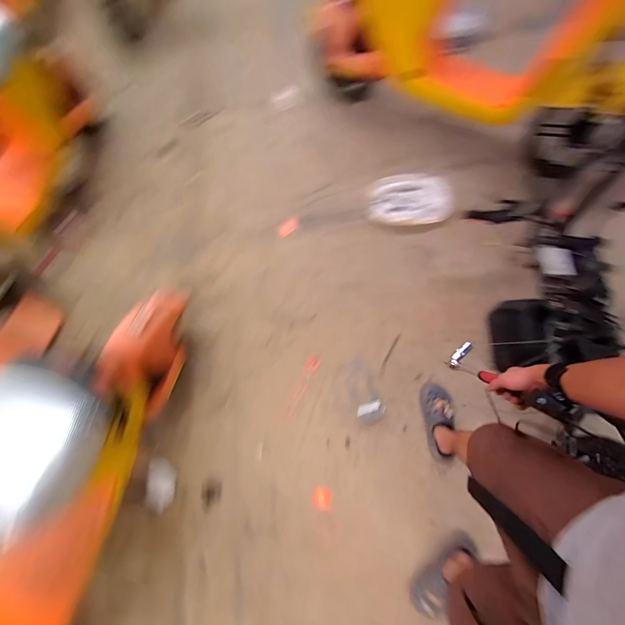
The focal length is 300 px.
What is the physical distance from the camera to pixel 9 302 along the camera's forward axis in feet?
5.038

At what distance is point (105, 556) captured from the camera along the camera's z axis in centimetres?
133.1

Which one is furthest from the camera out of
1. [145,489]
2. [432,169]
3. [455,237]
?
[432,169]

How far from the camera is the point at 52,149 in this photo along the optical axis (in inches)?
72.01

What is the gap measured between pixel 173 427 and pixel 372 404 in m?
0.770

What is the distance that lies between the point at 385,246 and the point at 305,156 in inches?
32.06

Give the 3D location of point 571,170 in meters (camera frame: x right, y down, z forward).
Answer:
(1.281, -0.702, 1.484)

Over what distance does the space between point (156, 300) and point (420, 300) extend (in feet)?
3.604

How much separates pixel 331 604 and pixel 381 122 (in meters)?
2.131

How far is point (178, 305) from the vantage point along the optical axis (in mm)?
1204

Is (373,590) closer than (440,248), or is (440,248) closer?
(373,590)

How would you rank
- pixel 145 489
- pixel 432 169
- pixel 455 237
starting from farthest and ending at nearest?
pixel 432 169, pixel 455 237, pixel 145 489

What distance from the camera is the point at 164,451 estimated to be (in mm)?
1178

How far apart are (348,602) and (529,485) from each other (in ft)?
2.980

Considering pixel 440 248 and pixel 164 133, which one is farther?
pixel 164 133

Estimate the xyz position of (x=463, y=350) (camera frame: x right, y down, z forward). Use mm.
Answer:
(434, 108, 869)

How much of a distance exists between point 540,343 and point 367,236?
2.680 feet

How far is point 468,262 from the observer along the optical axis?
4.551 ft

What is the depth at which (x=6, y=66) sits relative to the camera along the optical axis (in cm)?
144.0

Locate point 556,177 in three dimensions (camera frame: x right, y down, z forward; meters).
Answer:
(1.204, -0.666, 1.486)

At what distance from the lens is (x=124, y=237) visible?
185.1 centimetres

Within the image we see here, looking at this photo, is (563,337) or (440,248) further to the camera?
(440,248)

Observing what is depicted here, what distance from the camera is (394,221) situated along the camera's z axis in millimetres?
1442
